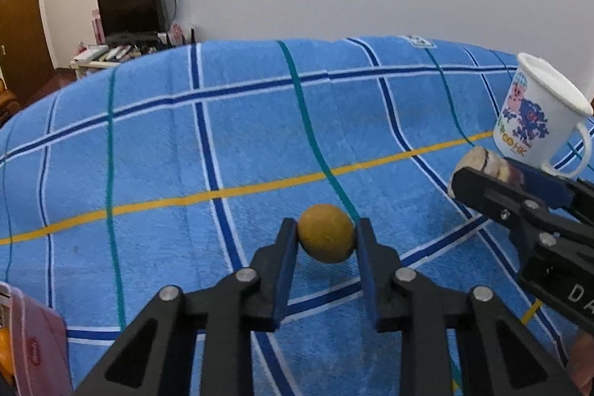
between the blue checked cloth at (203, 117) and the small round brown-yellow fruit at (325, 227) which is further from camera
The farther one is the blue checked cloth.

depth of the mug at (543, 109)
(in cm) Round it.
Its depth is about 16 centimeters.

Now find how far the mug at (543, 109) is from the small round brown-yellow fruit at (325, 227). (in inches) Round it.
Best guess: 8 inches.

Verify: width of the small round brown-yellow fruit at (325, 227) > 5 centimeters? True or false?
false

